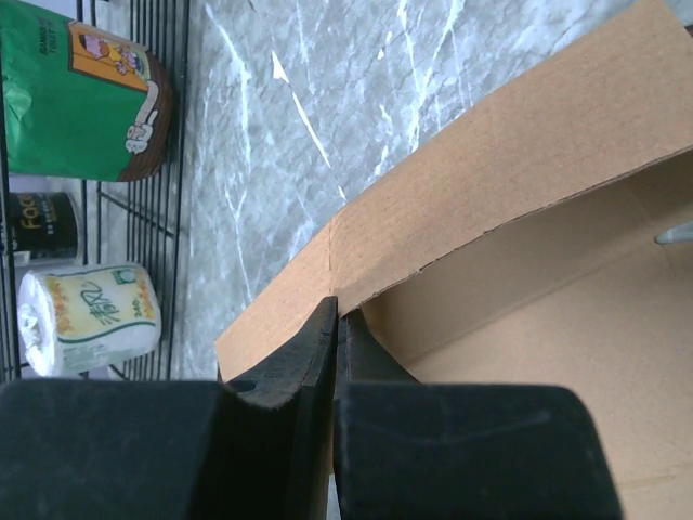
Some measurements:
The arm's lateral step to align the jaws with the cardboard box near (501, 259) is 0.08 meters to the right.
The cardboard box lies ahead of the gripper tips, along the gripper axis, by 0.05 meters.
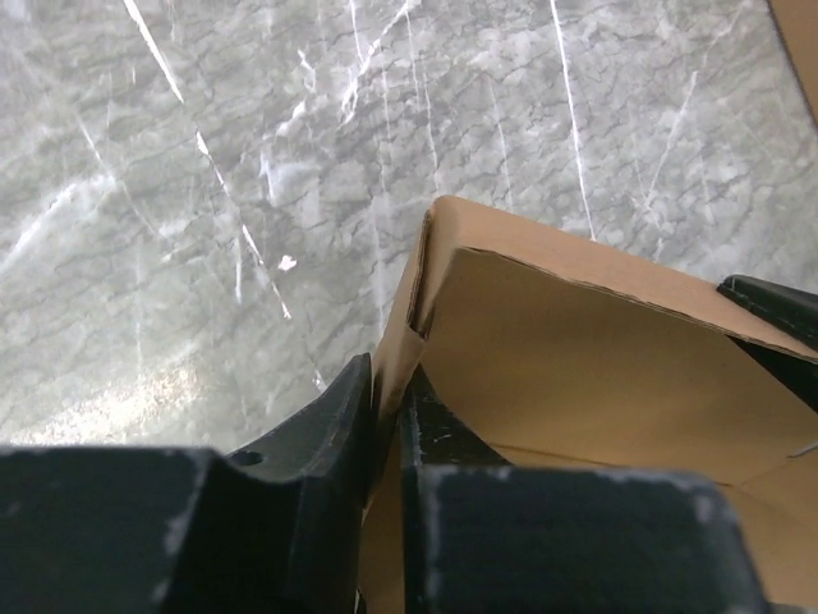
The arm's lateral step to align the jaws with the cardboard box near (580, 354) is 0.06 meters to the right.
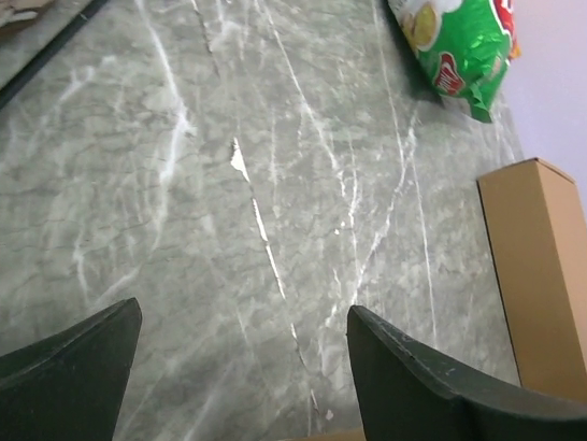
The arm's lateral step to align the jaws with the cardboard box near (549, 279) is 0.31 meters to the right.
